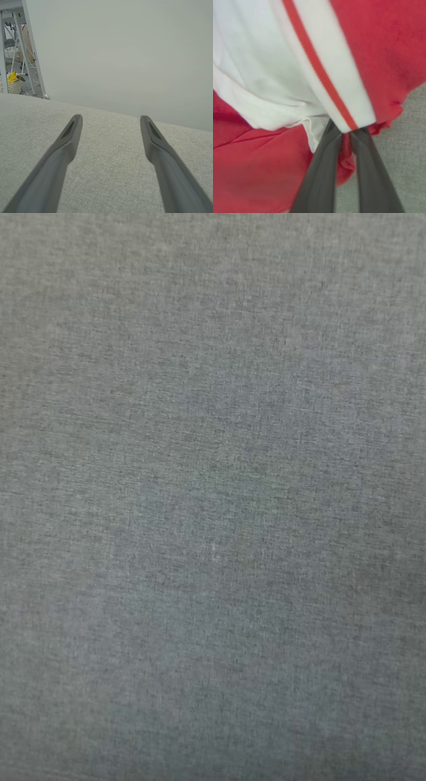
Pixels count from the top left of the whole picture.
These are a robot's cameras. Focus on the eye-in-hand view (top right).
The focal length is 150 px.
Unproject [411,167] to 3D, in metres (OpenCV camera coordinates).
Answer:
(0.064, 0.043, 0.093)

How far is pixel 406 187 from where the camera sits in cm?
9.6

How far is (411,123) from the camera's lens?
8.8 centimetres

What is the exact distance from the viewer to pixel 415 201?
9.6 cm

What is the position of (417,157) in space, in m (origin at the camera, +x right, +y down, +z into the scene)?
(0.067, 0.035, 0.091)

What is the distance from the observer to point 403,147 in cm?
9.2

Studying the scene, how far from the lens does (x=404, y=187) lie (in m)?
0.097

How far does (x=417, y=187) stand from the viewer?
3.71 inches

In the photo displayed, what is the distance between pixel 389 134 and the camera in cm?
9.4

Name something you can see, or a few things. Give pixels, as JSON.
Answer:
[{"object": "garment", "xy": [394, 44]}]

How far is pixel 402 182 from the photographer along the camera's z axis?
9.6 cm
